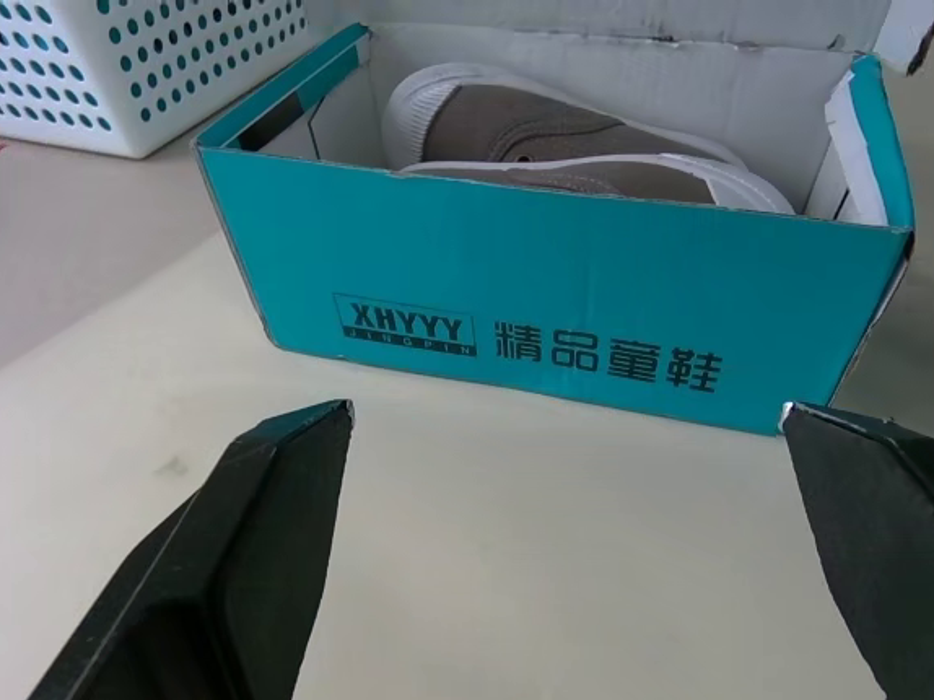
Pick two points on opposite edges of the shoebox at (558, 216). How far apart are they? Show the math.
Actual size ≈ 19.3 cm
Edge pixels: (220, 216), (913, 216)
Size in pixels = 913 - 220 = 693 px
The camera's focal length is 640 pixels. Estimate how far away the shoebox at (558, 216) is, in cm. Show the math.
Depth = focal length × actual size / size in pixels = 640 × 19.3 / 693 = 17.8 cm
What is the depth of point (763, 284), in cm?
16.1
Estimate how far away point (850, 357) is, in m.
0.17
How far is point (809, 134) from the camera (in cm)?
24.2
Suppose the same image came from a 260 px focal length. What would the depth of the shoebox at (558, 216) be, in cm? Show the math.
Depth = focal length × actual size / size in pixels = 260 × 19.3 / 693 = 7.2 cm
